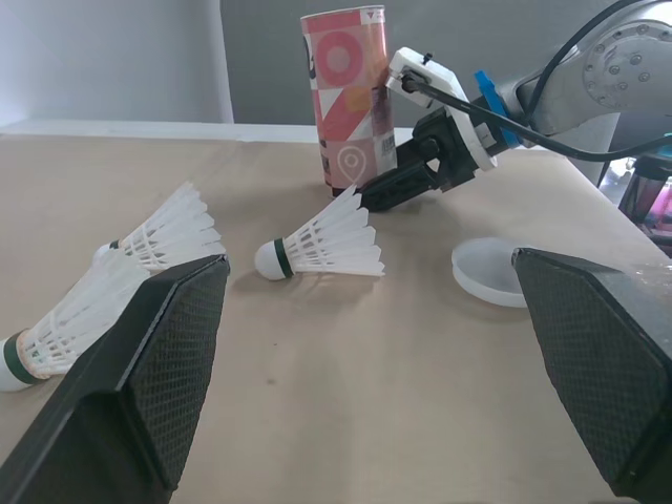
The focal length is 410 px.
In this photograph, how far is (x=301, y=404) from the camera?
0.584 ft

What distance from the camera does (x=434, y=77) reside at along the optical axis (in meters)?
0.308

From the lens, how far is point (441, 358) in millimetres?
200

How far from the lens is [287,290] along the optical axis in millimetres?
256

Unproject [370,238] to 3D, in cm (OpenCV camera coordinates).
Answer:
(2.0, -0.8, 25.3)

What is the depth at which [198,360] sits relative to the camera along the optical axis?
0.079 metres

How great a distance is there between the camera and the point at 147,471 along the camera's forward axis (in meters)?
0.063

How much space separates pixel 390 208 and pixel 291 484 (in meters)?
0.240

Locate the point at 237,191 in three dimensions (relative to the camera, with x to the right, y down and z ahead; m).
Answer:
(-0.096, -0.057, 0.398)

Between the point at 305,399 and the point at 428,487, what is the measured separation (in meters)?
0.062

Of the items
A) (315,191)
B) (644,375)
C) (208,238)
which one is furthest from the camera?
(315,191)

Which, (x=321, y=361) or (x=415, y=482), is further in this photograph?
(x=321, y=361)

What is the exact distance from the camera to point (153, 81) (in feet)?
2.935

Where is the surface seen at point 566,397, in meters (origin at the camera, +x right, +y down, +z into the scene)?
(0.044, 0.028, 0.079)

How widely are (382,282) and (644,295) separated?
19.5 cm

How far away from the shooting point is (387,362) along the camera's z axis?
0.199 metres

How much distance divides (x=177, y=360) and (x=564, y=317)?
0.235 feet

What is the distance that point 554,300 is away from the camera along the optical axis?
0.082m

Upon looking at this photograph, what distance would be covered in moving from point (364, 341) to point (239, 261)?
0.117 metres

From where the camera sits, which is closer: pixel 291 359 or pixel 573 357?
pixel 573 357

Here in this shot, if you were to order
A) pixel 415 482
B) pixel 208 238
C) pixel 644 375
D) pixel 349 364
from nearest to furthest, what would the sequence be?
pixel 644 375 < pixel 415 482 < pixel 349 364 < pixel 208 238

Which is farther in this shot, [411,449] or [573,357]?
[411,449]
